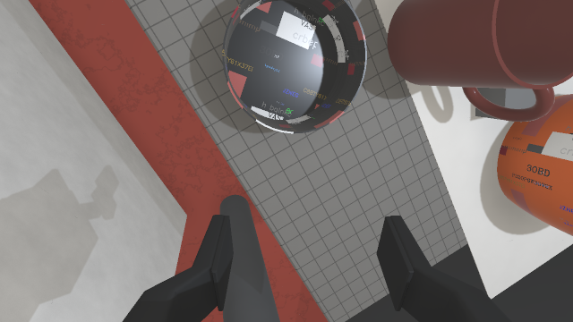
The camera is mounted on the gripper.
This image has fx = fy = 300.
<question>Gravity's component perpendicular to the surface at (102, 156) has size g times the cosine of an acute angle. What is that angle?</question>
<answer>90°</answer>
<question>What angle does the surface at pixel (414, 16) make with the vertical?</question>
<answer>1°</answer>
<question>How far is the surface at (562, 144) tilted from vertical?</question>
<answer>2°</answer>
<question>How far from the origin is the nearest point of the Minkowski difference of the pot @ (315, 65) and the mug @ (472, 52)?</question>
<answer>1.6 inches</answer>
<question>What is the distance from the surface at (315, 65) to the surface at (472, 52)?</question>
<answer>4.4 inches</answer>
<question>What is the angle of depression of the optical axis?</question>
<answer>70°</answer>
